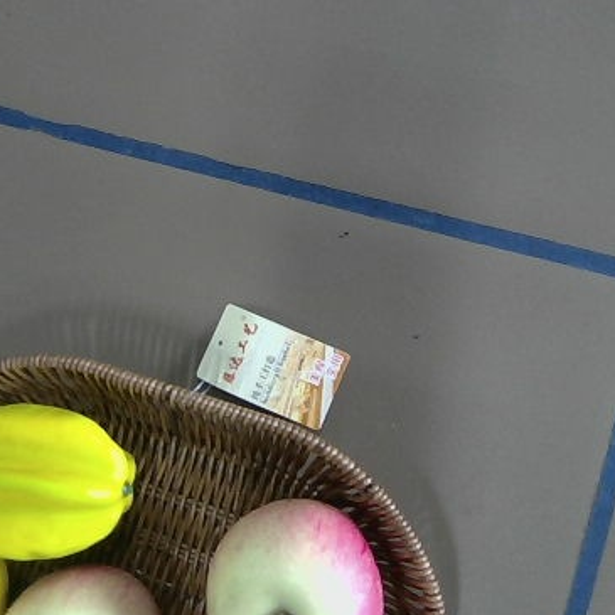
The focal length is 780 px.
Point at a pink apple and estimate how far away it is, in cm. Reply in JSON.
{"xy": [295, 560], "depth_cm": 33.2}
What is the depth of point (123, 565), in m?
0.409
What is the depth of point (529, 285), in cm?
39.2
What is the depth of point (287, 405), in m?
0.400
